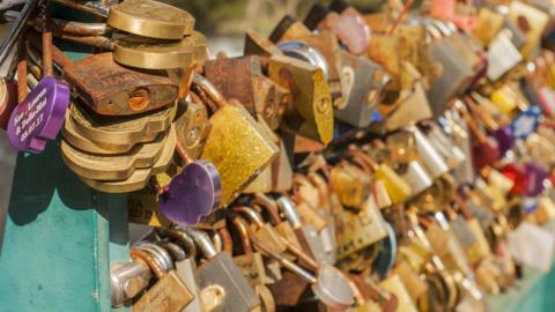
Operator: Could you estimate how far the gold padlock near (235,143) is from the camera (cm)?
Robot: Approximately 75.4 centimeters.
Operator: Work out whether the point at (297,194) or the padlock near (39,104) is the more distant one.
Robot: The point at (297,194).
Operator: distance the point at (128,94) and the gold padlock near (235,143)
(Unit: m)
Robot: Approximately 0.115 meters.
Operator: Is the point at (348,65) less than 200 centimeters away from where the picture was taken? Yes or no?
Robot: Yes.
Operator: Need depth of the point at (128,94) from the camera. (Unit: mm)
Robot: Approximately 652 millimeters.
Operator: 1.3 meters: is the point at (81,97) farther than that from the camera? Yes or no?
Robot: No.
